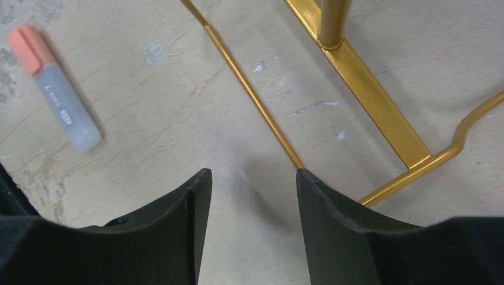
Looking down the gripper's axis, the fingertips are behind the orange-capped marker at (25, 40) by 113 mm.
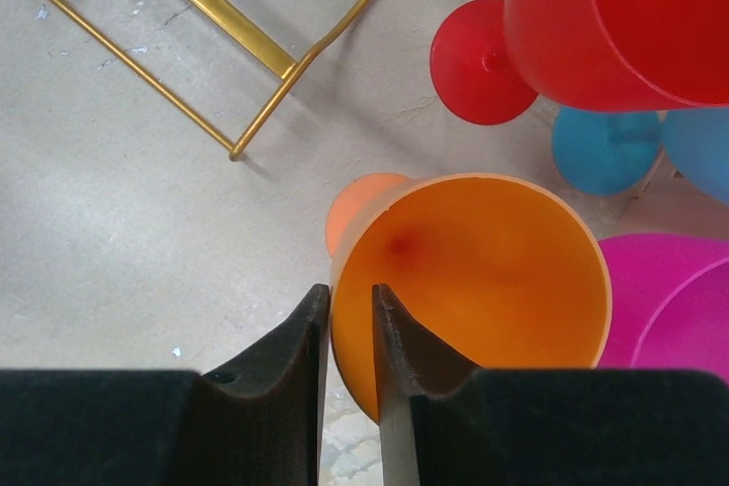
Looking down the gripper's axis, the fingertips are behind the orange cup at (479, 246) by 27 mm.
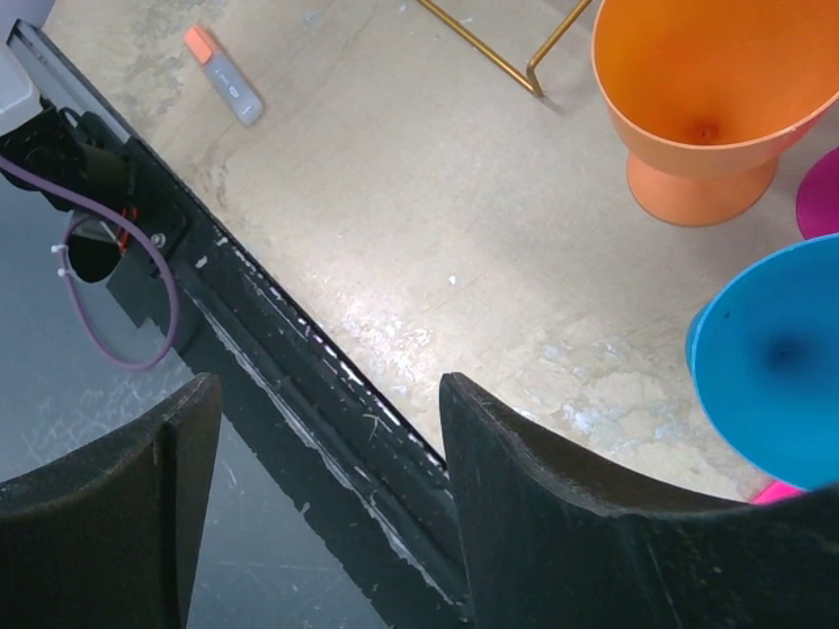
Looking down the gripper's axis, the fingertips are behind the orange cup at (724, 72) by 163 mm.
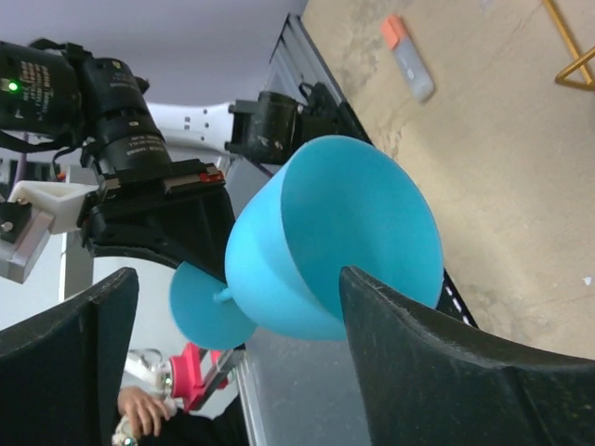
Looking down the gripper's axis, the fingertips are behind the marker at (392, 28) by 375 mm.
